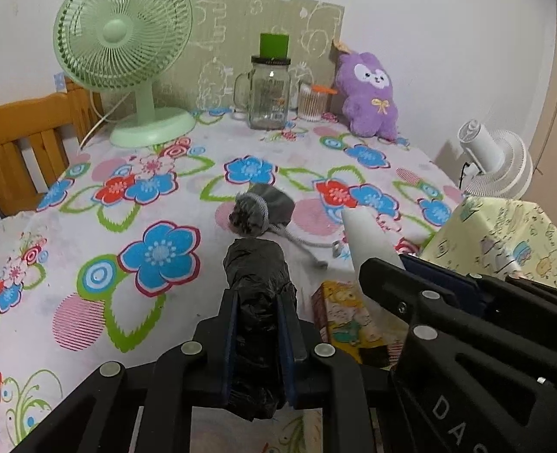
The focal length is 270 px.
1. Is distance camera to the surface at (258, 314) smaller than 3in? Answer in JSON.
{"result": false}
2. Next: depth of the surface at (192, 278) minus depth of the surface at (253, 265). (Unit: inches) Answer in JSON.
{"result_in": 3.4}
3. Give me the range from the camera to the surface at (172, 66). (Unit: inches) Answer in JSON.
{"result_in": 18.6}
